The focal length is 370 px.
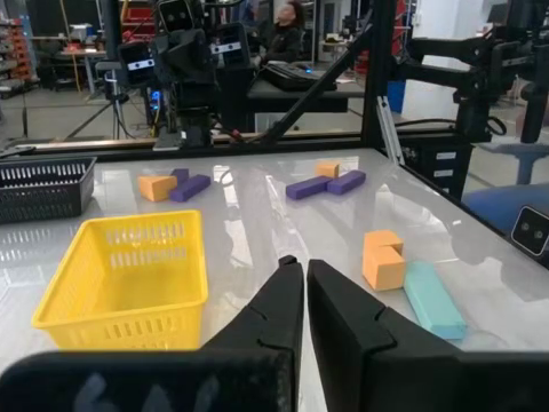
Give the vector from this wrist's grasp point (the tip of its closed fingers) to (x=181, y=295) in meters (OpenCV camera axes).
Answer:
(-0.100, 0.067, 0.249)

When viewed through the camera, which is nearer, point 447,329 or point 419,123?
point 447,329

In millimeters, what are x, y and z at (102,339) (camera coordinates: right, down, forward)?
(-121, 93, 256)

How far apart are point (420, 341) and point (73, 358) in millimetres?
51

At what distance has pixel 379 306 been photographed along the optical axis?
0.075 meters

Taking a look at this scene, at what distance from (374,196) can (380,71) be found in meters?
0.318

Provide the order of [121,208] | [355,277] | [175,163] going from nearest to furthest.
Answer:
1. [355,277]
2. [121,208]
3. [175,163]

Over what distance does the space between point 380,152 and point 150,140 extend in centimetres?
49.5

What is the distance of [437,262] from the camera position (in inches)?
16.59

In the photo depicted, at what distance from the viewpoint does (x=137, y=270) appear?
0.395 metres

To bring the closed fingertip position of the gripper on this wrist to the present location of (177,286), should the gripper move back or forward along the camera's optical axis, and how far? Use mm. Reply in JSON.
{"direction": "forward", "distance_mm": 262}

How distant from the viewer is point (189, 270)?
15.48 inches

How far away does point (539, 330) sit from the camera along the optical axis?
32.6 cm

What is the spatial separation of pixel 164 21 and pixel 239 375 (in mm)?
574

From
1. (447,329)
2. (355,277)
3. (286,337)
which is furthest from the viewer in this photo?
(355,277)

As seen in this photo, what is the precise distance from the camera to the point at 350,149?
80.5 cm

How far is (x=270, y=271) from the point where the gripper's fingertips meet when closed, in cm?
30.0

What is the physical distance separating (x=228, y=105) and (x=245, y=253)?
2.938 ft

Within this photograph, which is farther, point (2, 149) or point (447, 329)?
point (2, 149)

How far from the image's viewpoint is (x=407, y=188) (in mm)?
610

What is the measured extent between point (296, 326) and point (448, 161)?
0.913 meters

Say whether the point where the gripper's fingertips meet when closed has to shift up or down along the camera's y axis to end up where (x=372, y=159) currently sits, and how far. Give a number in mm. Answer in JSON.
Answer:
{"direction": "up", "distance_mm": 111}

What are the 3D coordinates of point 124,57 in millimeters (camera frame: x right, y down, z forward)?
(-216, -213, 530)

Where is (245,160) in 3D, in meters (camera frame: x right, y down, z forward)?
(-0.058, -0.089, 0.730)

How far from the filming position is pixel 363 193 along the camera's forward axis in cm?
58.7

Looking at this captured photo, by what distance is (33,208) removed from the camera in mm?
503

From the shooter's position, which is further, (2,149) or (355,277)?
(2,149)
